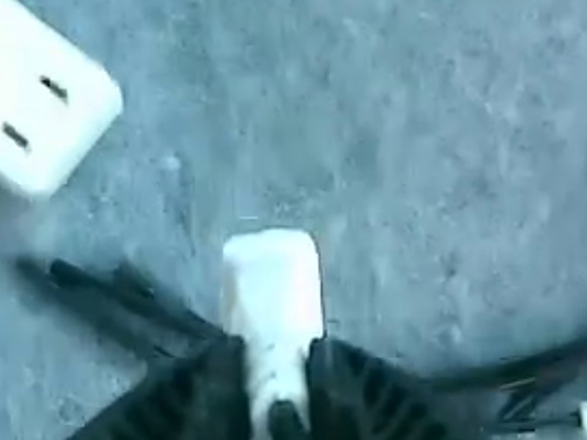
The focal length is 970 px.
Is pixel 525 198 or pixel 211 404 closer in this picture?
pixel 211 404

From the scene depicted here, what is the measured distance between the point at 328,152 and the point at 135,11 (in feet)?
0.169

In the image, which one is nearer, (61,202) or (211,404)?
(211,404)

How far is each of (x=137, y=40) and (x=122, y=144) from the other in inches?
0.90

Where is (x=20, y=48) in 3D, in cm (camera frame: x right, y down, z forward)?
(-5.3, -3.4, 19.4)

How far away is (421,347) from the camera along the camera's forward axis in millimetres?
211

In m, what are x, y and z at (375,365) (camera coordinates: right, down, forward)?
(0.010, 0.018, 0.123)

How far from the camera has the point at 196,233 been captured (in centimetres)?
21.1

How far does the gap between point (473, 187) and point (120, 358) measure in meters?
0.084

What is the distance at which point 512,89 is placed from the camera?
214 mm

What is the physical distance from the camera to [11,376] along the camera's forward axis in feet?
0.684

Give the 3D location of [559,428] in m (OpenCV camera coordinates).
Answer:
(0.058, 0.045, 0.210)

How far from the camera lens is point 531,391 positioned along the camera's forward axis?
209 mm

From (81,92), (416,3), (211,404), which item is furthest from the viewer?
(416,3)

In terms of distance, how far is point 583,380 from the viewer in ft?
0.695

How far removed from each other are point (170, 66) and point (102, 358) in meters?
0.064

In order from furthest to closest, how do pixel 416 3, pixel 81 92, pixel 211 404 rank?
pixel 416 3 > pixel 81 92 > pixel 211 404

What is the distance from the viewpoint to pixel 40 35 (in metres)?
0.195

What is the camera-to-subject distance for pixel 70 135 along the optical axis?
0.193m

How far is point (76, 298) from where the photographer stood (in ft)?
0.684

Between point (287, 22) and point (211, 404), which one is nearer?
point (211, 404)

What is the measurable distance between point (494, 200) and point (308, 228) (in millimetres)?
42

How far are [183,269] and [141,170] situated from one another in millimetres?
23
